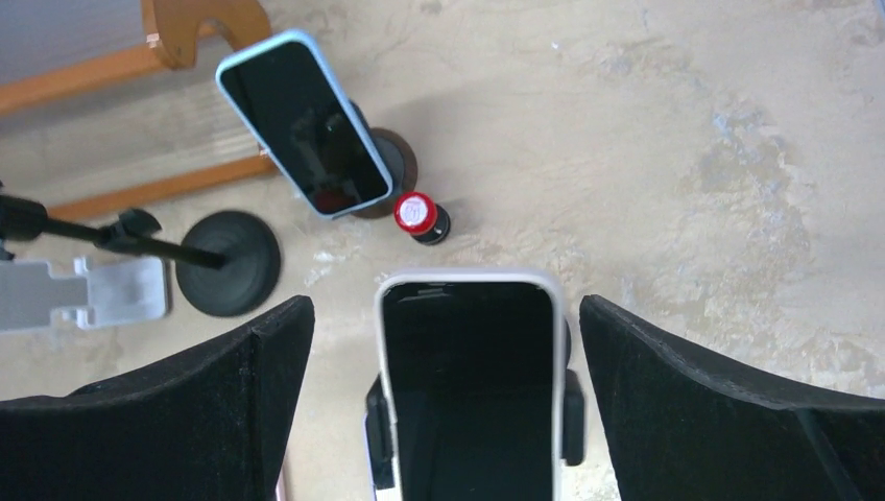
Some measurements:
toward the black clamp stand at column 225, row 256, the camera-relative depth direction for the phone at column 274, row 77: farther
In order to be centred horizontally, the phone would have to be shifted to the right.
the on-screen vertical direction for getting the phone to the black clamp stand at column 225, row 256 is down
